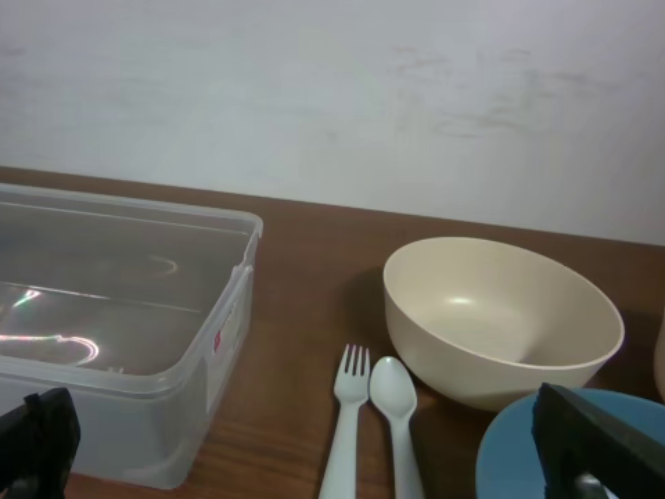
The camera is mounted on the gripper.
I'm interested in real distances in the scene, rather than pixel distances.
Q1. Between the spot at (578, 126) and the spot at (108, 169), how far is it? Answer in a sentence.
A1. The segment joining the spot at (108, 169) and the spot at (578, 126) has a length of 25 inches.

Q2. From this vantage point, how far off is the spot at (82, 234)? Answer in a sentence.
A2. The depth at the spot at (82, 234) is 14 inches.

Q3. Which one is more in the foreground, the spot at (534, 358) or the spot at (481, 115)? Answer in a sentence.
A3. Between the spot at (534, 358) and the spot at (481, 115), the one that comes first in depth is the spot at (534, 358).

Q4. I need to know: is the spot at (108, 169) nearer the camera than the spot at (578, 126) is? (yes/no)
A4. No.

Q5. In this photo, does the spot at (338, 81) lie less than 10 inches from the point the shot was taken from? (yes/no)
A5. No.

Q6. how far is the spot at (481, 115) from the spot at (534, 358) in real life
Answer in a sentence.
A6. The spot at (534, 358) and the spot at (481, 115) sit about 12 inches from each other.

